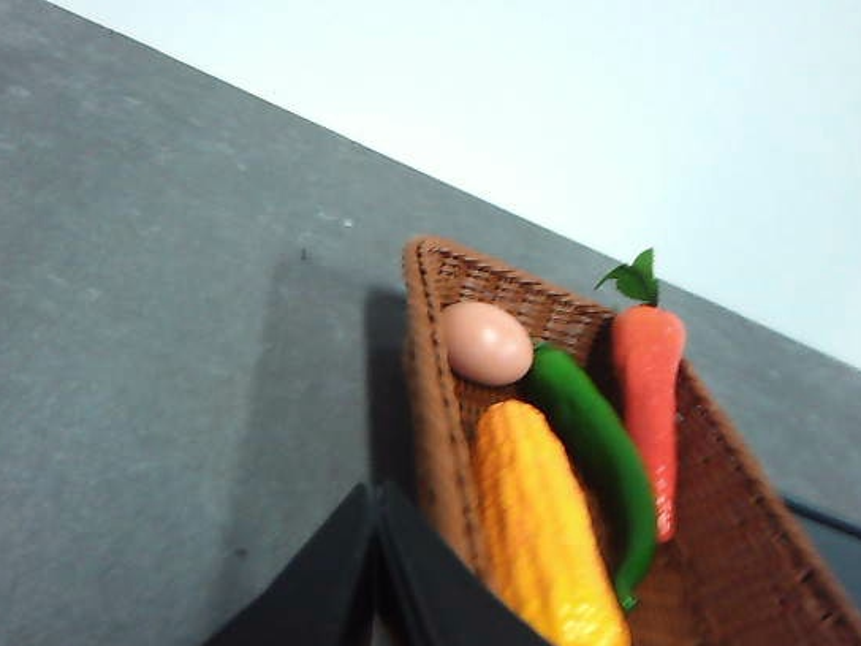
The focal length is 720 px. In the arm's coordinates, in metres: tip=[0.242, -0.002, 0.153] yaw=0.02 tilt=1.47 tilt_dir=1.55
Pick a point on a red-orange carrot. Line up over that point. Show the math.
Red-orange carrot: pixel (648, 399)
Where the gripper would land: below the image
Gap right in the image ≈ 0.193 m
Gap up in the image ≈ 0.247 m
Image right, in the arm's axes = (cos(yaw), sin(yaw)) = (cos(0.02), sin(0.02)) = (1.000, 0.020)
Image up, in the arm's axes = (-sin(yaw), cos(yaw)) = (-0.020, 1.000)
Move = gap right · image right + gap up · image up = 0.193 · (1.000, 0.020) + 0.247 · (-0.020, 1.000) = (0.188, 0.251) m
Target = tip + move = (0.242, -0.002) + (0.188, 0.251) = (0.430, 0.249) m
Distance to move = √(0.188² + 0.251²) = 0.314 m
Lined up to begin with (within 0.02 m)? 0.314 ≥ 0.02, so no
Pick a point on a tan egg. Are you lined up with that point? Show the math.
Tan egg: pixel (486, 342)
Where the gripper would land: below the image
Gap right in the image ≈ 0.097 m
Gap up in the image ≈ 0.258 m
Image right, in the arm's axes = (cos(yaw), sin(yaw)) = (cos(0.02), sin(0.02)) = (1.000, 0.020)
Image up, in the arm's axes = (-sin(yaw), cos(yaw)) = (-0.020, 1.000)
Move = gap right · image right + gap up · image up = 0.097 · (1.000, 0.020) + 0.258 · (-0.020, 1.000) = (0.092, 0.260) m
Target = tip + move = (0.242, -0.002) + (0.092, 0.260) = (0.334, 0.258) m
Distance to move = √(0.092² + 0.260²) = 0.276 m
Lined up (within 0.02 m)? 0.276 ≥ 0.02, so no
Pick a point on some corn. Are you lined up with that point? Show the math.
Corn: pixel (545, 535)
Where the gripper would land: below the image
Gap right in the image ≈ 0.098 m
Gap up in the image ≈ 0.106 m
Image right, in the arm's axes = (cos(yaw), sin(yaw)) = (cos(0.02), sin(0.02)) = (1.000, 0.020)
Image up, in the arm's axes = (-sin(yaw), cos(yaw)) = (-0.020, 1.000)
Move = gap right · image right + gap up · image up = 0.098 · (1.000, 0.020) + 0.106 · (-0.020, 1.000) = (0.096, 0.108) m
Target = tip + move = (0.242, -0.002) + (0.096, 0.108) = (0.338, 0.106) m
Distance to move = √(0.096² + 0.108²) = 0.144 m
Lined up (within 0.02 m)? 0.144 ≥ 0.02, so no
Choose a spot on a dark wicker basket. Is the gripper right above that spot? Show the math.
Dark wicker basket: pixel (762, 585)
Where the gripper would land: below the image
Gap right in the image ≈ 0.226 m
Gap up in the image ≈ 0.144 m
Image right, in the arm's axes = (cos(yaw), sin(yaw)) = (cos(0.02), sin(0.02)) = (1.000, 0.020)
Image up, in the arm's axes = (-sin(yaw), cos(yaw)) = (-0.020, 1.000)
Move = gap right · image right + gap up · image up = 0.226 · (1.000, 0.020) + 0.144 · (-0.020, 1.000) = (0.223, 0.149) m
Target = tip + move = (0.242, -0.002) + (0.223, 0.149) = (0.465, 0.147) m
Distance to move = √(0.223² + 0.149²) = 0.268 m
Lined up (within 0.02 m)? 0.268 ≥ 0.02, so no
